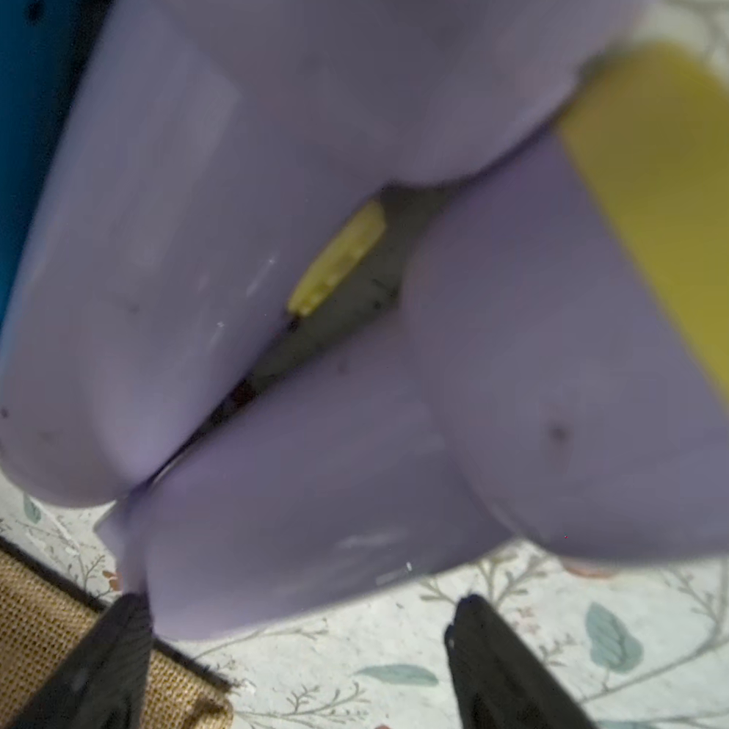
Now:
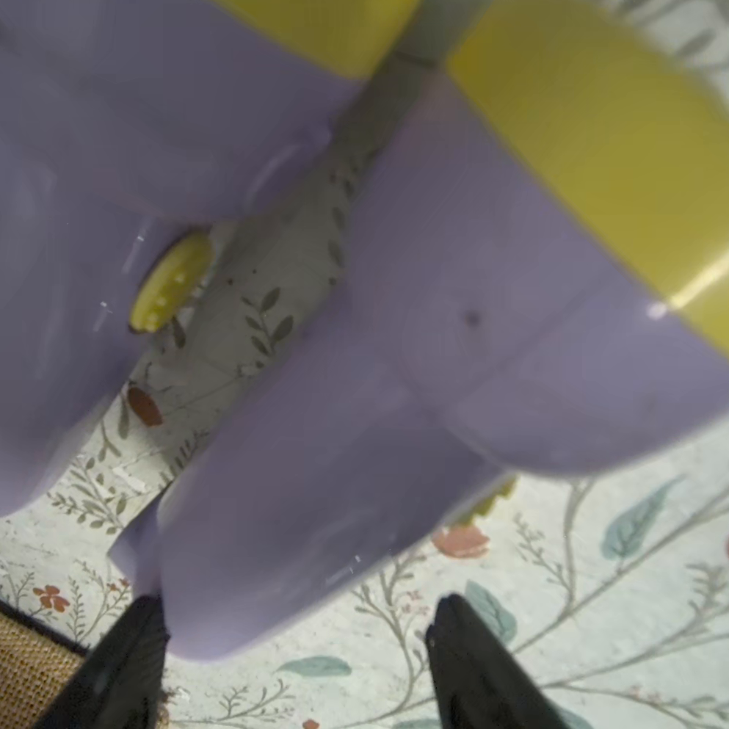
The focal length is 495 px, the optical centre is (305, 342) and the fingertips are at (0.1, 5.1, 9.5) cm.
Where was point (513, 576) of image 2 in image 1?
[649, 602]
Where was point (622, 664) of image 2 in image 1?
out of view
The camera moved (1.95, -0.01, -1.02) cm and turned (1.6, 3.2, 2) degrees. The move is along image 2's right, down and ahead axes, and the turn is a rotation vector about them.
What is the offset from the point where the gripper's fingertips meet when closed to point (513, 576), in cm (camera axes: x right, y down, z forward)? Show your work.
Match in image 1: (649, 602)
Lens distortion: small
With the camera's turn undone = (649, 602) rotated by (-1.6, -3.2, -2) degrees = (623, 598)
Disparity in x = 623 - 513 = 110 px
Pixels from centre = 623 - 305 = 318 px
Depth = (focal length * move right - pixels from centre * move ahead) / disparity = (495 * 1.95 - 318 * (-1.02)) / 110 = (965.25 - (-324.36)) / 110 = 1289.61 / 110 = 11.7 cm
Right of the camera ~ 4.9 cm
Down from the camera ~ 5.2 cm
From the fingertips = (right, down, depth) - fingertips = (4.9, 5.2, 11.7) - (0.1, 5.1, 9.5) = (4.8, 0.1, 2.2) cm
Between the fingers? no
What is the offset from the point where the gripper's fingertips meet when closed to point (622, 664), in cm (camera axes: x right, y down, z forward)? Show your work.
Match in image 1: out of view, so can't triangulate
Depth ~ 12.3 cm
Right of the camera ~ 7.9 cm
Down from the camera ~ 7.5 cm
From the fingertips = (right, down, depth) - fingertips = (7.9, 7.5, 12.3) - (0.1, 5.1, 9.5) = (7.8, 2.4, 2.8) cm
Between the fingers? no
